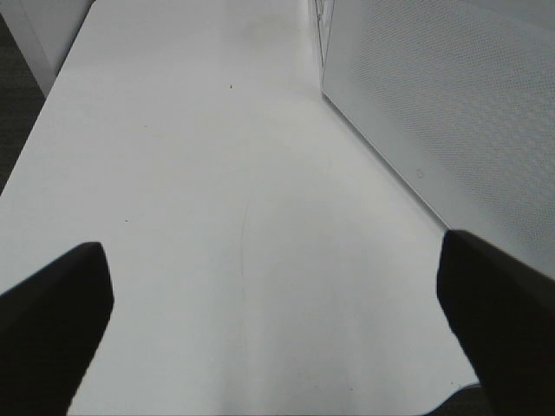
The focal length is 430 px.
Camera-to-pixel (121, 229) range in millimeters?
Roughly 424 mm.
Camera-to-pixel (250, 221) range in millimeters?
Roughly 431 mm.
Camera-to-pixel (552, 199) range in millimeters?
Roughly 298 mm.
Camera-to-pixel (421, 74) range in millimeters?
Roughly 374 mm.
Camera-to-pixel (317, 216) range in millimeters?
Roughly 436 mm.
